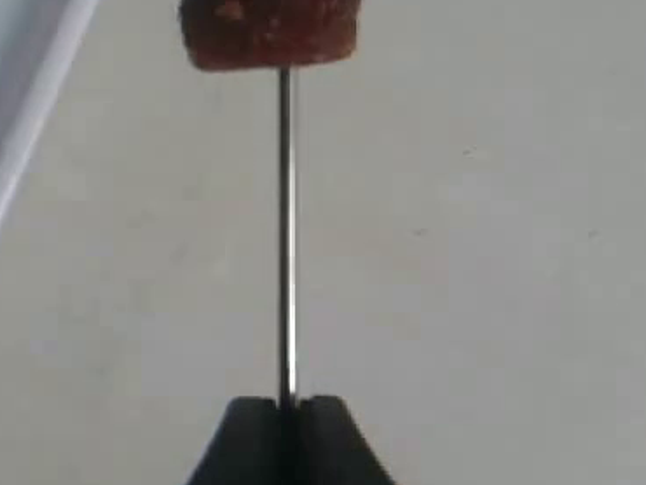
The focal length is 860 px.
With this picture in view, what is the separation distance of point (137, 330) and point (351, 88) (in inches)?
3.52

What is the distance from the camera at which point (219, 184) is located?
0.23 meters

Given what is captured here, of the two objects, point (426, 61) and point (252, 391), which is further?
point (426, 61)

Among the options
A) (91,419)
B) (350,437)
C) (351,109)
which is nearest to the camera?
(350,437)

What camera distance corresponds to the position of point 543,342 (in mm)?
242

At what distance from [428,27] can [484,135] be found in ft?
0.12

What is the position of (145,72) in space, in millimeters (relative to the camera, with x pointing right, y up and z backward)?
(-48, 46, -232)

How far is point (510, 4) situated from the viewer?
25.4cm

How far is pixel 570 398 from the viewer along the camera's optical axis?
0.790ft

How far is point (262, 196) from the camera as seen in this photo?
0.765ft

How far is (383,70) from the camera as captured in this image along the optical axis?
0.24 meters

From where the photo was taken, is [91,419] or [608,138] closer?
[91,419]

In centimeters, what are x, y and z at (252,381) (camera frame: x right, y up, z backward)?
(-1.9, -3.7, -22.7)

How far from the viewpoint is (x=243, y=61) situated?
0.339 ft

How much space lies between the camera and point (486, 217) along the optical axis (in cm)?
24.4

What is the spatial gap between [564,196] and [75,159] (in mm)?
136

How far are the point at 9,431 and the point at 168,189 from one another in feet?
0.24

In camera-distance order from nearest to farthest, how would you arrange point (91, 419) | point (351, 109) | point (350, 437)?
point (350, 437), point (91, 419), point (351, 109)

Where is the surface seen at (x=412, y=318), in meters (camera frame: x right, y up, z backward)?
(0.024, -0.021, -0.236)

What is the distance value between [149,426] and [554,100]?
0.15 meters

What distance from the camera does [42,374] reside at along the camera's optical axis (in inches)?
8.58

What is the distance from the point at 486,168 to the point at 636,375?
7.0cm

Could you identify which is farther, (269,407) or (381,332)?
(381,332)
